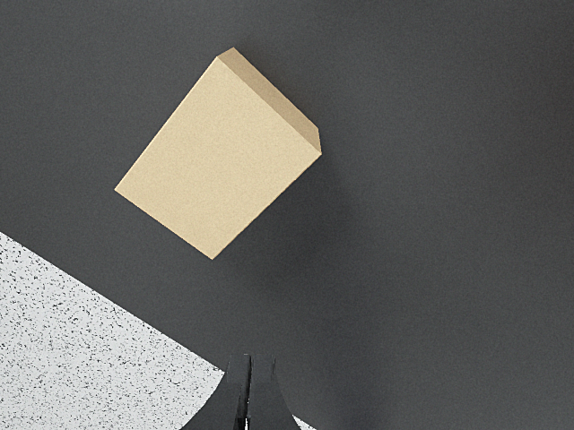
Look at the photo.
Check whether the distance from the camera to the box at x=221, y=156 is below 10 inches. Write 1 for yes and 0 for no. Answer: 1
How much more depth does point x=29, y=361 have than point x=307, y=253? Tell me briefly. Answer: Approximately 40.2 inches.
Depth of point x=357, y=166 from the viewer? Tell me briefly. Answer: Roughly 10.4 inches.
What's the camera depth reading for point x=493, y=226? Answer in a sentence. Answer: The depth is 11.2 inches.
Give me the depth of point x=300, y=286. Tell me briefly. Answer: Estimated at 12.6 inches.
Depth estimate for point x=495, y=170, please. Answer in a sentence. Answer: I'd say 10.3 inches.
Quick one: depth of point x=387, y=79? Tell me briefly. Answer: Around 9.2 inches.
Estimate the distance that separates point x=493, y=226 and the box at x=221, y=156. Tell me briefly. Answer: About 8.4 inches.
